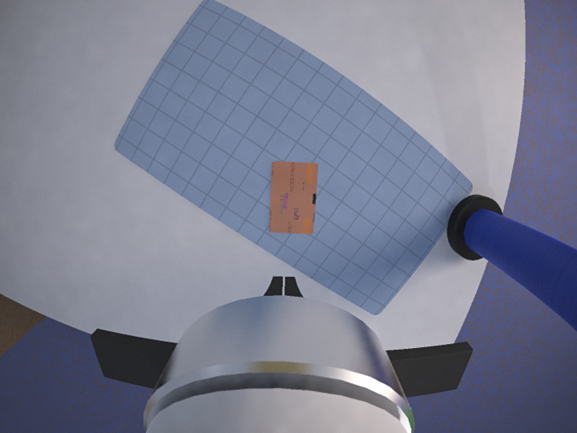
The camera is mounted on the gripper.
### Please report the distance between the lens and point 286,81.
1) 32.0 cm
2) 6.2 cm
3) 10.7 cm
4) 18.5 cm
1) 32.0 cm

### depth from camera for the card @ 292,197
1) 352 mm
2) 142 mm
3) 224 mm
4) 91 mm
1) 352 mm

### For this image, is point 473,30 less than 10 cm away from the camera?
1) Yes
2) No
2) No

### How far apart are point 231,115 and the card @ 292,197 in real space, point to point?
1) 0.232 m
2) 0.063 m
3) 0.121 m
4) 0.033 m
3) 0.121 m

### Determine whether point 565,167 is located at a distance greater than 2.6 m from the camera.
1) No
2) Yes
1) No

